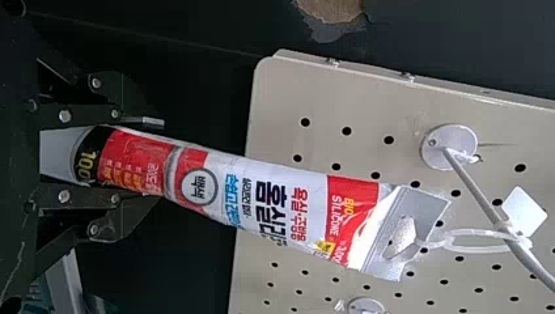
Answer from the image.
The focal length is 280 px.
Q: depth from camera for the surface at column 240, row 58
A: roughly 8.9 inches
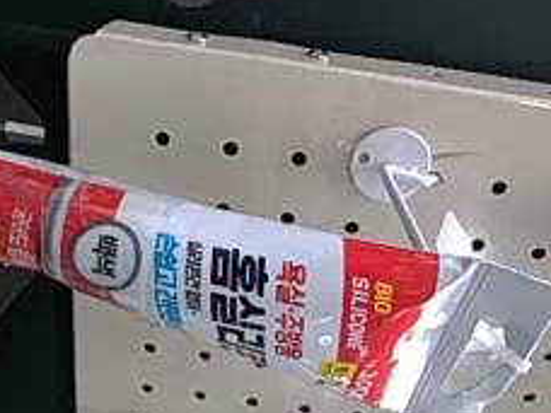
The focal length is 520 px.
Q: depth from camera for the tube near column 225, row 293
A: roughly 4.3 inches
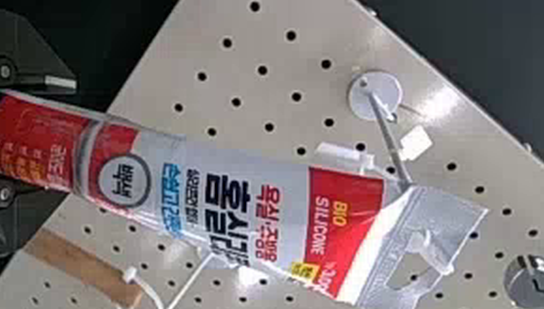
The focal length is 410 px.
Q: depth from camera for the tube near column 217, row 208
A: roughly 4.1 inches
